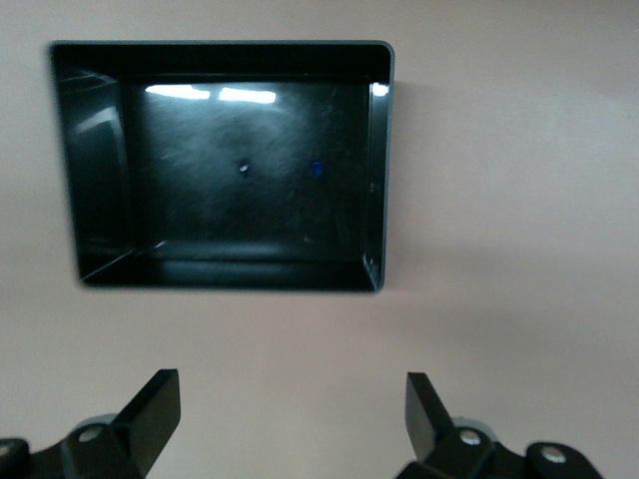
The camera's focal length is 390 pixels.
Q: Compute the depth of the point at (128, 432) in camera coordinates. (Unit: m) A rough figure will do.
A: roughly 0.11 m
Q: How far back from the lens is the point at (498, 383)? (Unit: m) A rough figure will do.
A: roughly 0.53 m
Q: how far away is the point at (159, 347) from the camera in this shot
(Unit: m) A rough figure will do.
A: roughly 0.53 m
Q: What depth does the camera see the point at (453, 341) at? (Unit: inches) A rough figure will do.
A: roughly 20 in
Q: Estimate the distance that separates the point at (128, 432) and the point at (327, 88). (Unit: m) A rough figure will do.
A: roughly 0.42 m
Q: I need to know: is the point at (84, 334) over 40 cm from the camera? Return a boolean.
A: true
